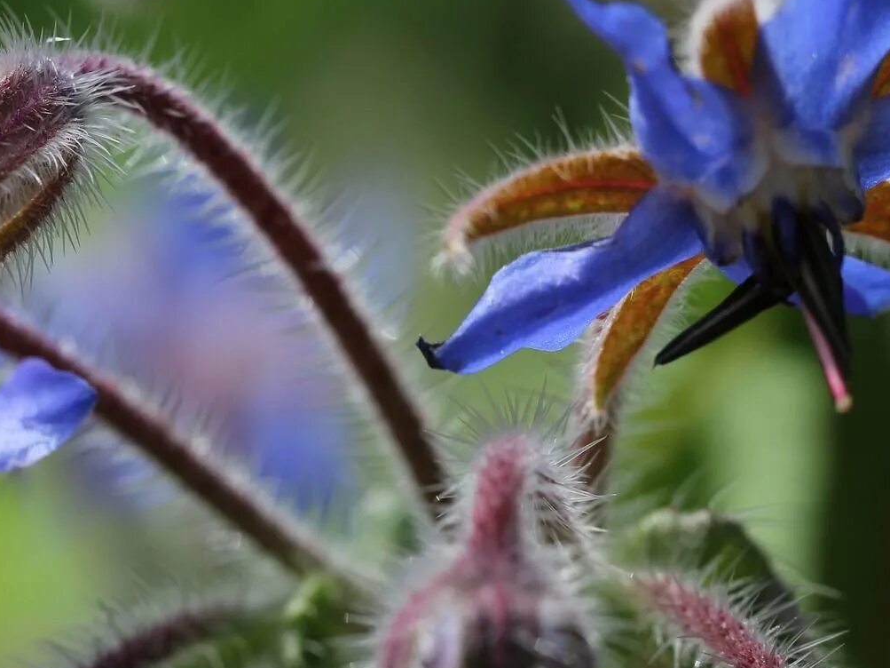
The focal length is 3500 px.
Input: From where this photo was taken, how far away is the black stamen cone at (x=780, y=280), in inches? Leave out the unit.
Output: 5.0
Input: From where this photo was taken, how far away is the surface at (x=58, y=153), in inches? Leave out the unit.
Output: 5.1
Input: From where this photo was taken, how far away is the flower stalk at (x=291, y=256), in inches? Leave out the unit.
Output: 5.5
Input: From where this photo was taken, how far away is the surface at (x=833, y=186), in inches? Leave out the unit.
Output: 5.0
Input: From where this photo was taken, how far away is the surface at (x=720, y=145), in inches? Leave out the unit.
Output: 4.9
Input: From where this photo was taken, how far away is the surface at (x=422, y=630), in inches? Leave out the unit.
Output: 4.6
